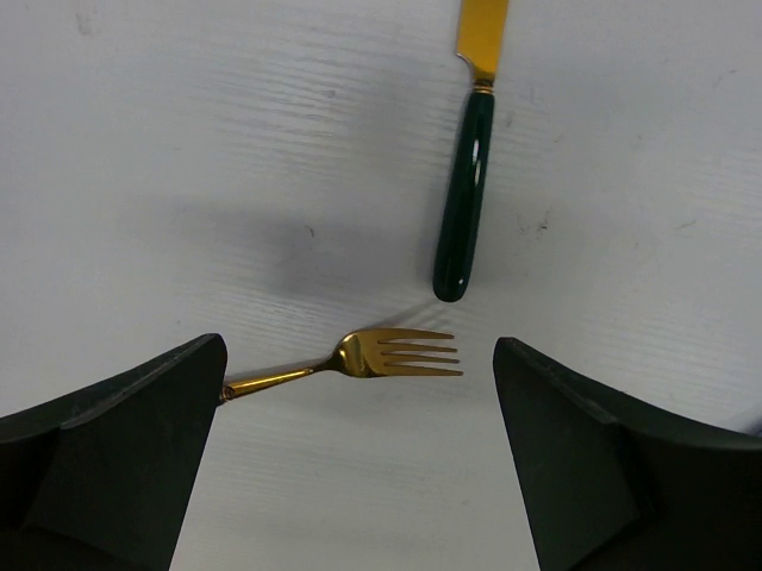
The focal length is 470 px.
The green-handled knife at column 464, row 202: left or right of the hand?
My answer: right.
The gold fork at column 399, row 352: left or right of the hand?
My answer: right.
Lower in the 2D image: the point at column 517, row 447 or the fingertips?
The point at column 517, row 447 is lower in the 2D image.
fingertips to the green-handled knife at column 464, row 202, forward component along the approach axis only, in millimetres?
59 millimetres.
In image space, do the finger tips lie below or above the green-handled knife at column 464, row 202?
In the image, the finger tips are below the green-handled knife at column 464, row 202.
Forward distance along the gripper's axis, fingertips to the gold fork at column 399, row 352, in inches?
About 1.2 inches.
